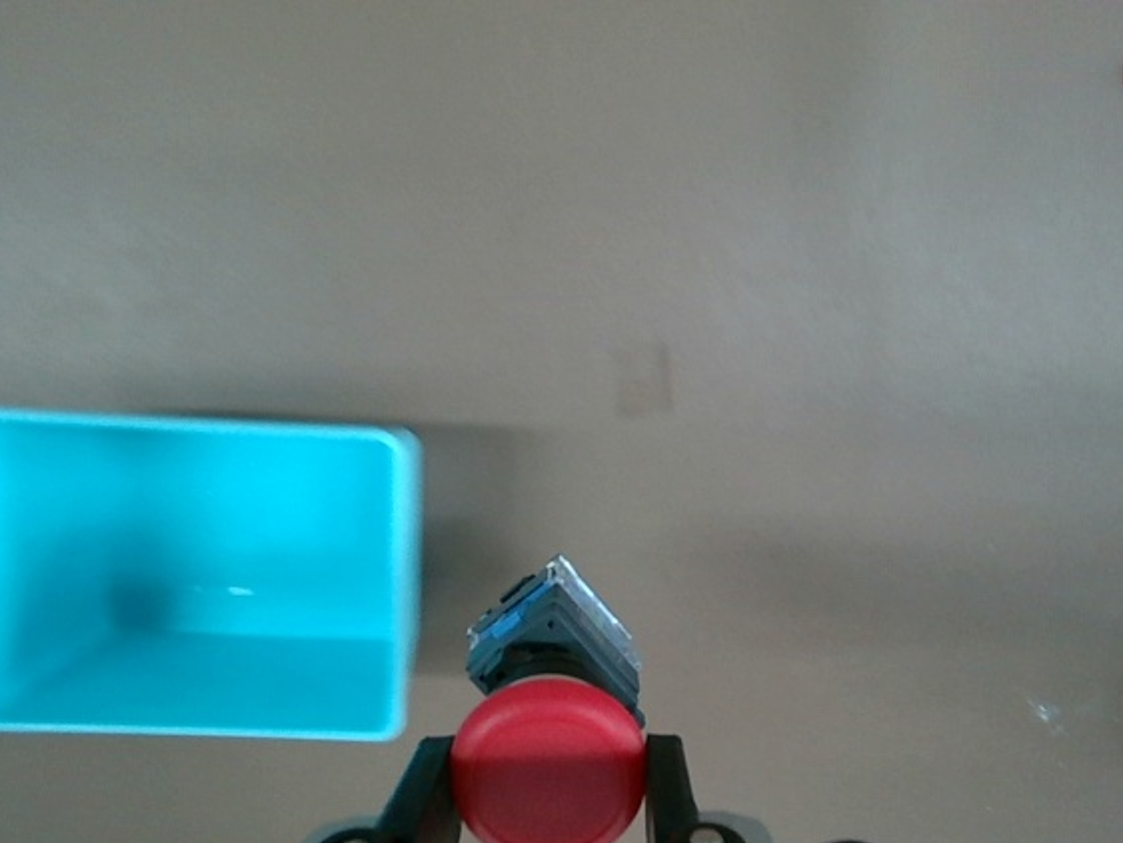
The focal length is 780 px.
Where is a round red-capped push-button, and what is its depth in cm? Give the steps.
Pixel: (546, 754)
Edge pixels: (452, 771), (644, 771)
Span in the image = 644 - 452 = 192 px
Actual span ≈ 3.6 cm
Distance from the camera = focal length · actual span / span in the image = 780 · 3.6 / 192 = 14.6 cm
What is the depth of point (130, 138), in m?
0.29
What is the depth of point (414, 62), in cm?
29.1
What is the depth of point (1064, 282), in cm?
32.3
